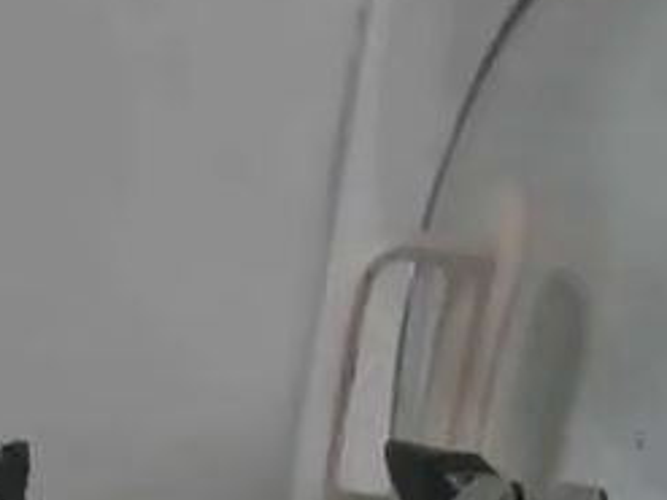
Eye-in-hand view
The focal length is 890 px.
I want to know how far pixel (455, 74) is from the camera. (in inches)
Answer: 16.2 inches.
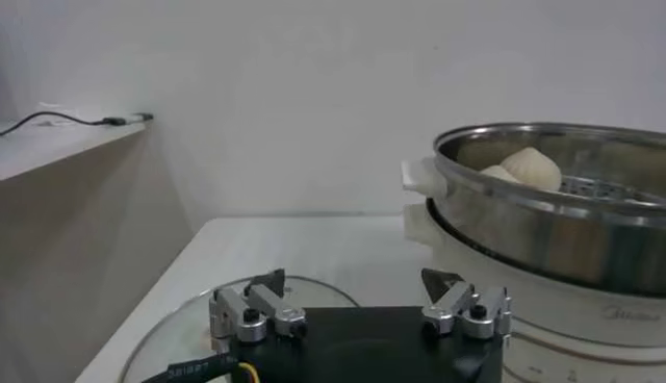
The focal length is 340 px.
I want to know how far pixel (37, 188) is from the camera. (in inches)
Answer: 28.7 inches.
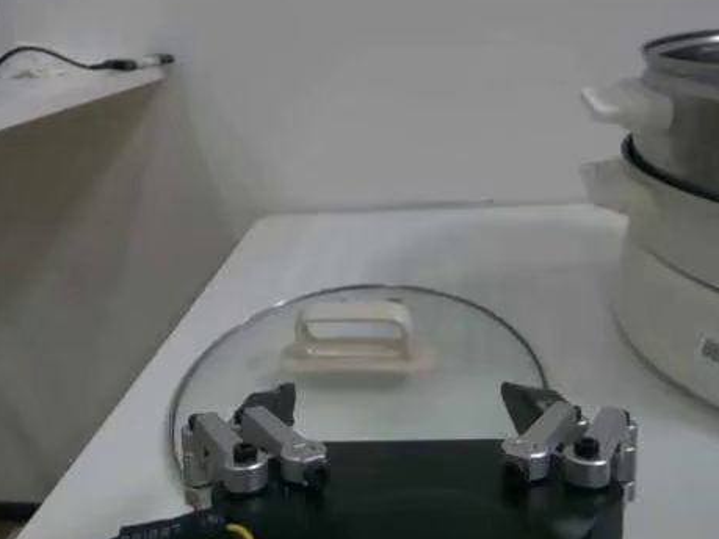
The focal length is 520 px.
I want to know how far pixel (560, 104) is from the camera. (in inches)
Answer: 24.4 inches.
